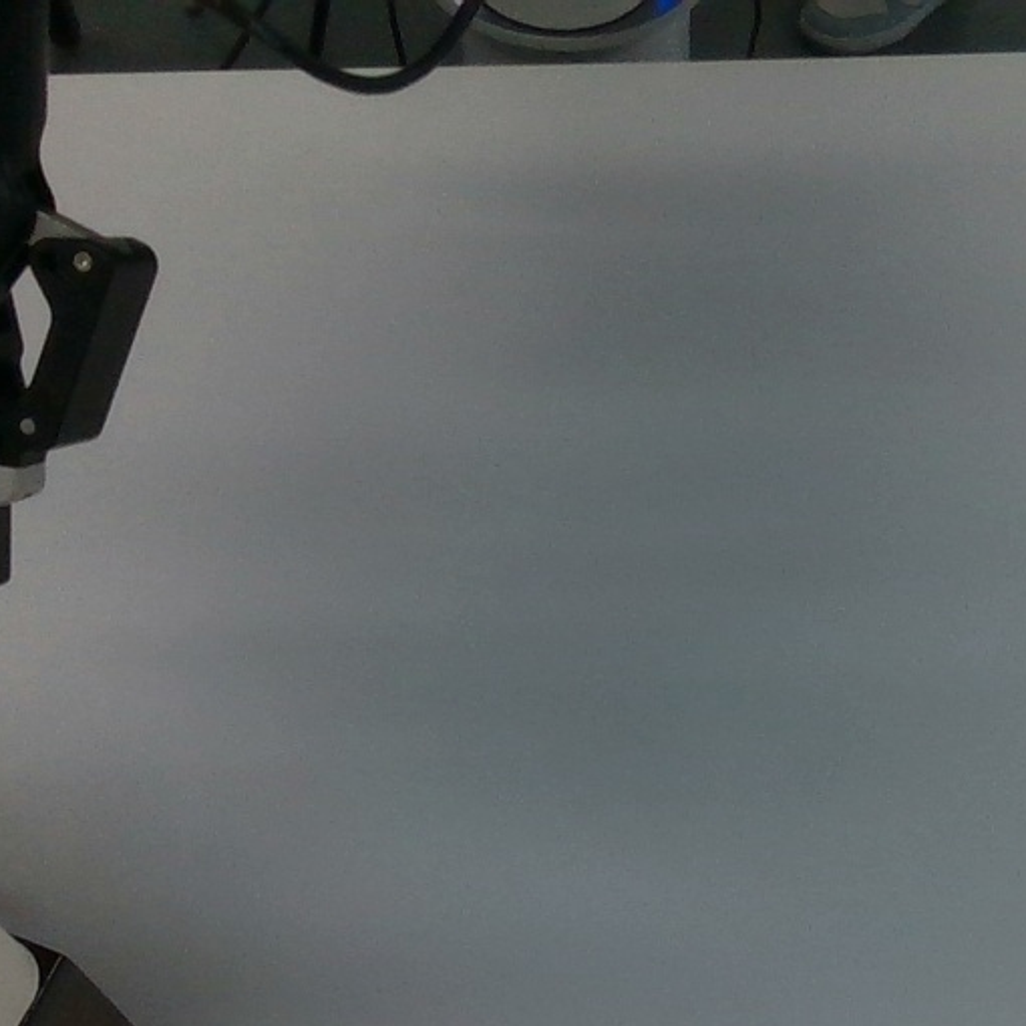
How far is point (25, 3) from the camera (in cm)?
46.7
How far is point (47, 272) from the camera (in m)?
0.482
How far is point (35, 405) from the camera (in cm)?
48.5
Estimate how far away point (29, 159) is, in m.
0.479
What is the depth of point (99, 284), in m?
0.473
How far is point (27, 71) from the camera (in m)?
0.472
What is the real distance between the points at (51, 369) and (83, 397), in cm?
2.2
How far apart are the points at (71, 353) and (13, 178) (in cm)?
4.7
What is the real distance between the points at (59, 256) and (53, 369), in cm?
3.0
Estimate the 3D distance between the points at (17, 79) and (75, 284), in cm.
5.4
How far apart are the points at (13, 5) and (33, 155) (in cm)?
3.8
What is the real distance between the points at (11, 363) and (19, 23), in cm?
9.0
